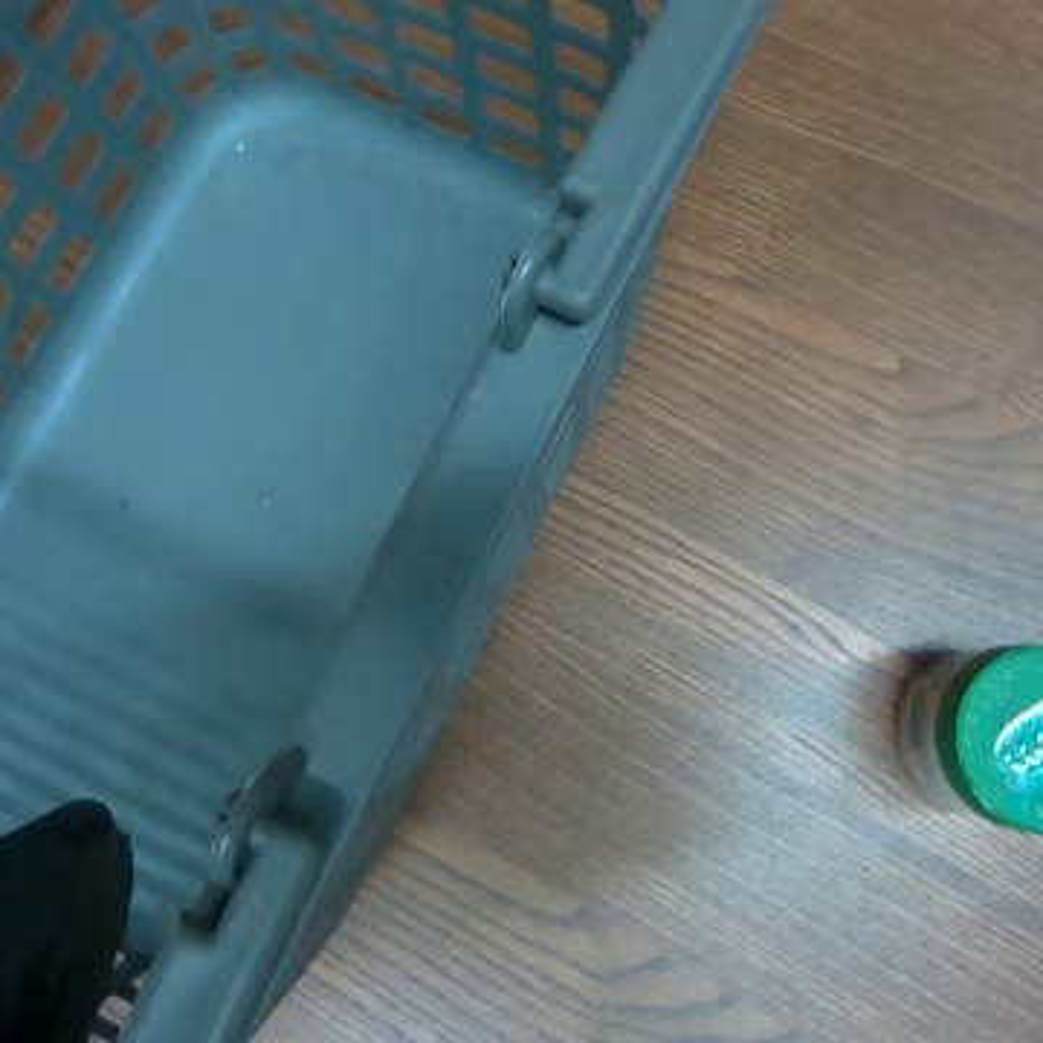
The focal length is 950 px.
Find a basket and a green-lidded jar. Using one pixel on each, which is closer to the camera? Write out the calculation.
Basket: pixel (172, 265), depth ≈ 44.3 cm
Green-lidded jar: pixel (1015, 719), depth ≈ 32.6 cm
Compare the depths: 32.6 < 44.3
Answer: green-lidded jar
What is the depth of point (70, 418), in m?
0.430
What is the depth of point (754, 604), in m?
0.420
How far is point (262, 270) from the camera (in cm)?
44.3
